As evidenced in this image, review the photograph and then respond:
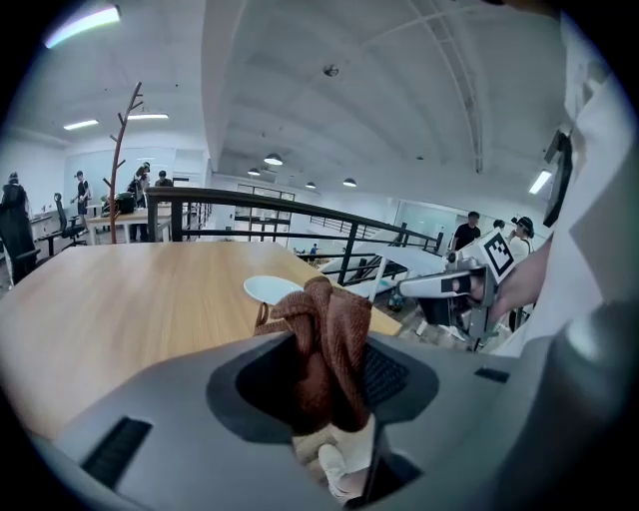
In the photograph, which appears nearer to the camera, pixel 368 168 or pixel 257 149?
pixel 257 149

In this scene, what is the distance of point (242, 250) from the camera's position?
639mm

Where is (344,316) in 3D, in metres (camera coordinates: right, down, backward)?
(0.013, 0.032, -0.076)

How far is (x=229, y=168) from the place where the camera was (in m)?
4.71

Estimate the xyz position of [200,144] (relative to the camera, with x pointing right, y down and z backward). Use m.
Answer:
(-3.356, -3.171, -2.957)

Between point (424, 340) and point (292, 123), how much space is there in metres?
5.12

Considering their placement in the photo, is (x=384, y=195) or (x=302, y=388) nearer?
(x=302, y=388)

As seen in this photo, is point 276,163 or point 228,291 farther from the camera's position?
point 276,163

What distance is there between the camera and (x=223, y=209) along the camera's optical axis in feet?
16.76

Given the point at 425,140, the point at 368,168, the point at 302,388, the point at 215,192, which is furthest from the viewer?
the point at 368,168

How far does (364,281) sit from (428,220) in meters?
4.31

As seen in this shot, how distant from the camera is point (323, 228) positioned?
6.73m

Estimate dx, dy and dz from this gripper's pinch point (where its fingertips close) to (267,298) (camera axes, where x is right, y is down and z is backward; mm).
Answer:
(-134, 47, -231)

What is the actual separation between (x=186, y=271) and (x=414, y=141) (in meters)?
5.09

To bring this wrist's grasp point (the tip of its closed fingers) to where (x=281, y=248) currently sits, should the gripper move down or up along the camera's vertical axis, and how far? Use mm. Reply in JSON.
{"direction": "up", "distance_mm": 102}

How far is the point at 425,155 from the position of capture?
3.48 m

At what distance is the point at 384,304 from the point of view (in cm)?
181.8

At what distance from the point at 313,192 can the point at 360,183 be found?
2.24 metres

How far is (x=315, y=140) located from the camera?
3.94m

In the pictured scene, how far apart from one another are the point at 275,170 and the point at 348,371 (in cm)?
664.8

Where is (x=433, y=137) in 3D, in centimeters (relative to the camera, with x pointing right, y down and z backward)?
(282.6, -298.2, -260.9)

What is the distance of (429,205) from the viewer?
4276 mm

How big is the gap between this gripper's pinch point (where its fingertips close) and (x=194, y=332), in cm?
25.8

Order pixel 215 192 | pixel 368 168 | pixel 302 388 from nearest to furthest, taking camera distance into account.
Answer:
pixel 302 388 < pixel 215 192 < pixel 368 168

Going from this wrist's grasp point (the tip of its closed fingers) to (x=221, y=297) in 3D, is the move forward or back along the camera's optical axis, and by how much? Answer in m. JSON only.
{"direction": "forward", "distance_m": 0.201}

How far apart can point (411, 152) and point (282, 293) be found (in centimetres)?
539.8

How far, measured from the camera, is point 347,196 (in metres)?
6.26
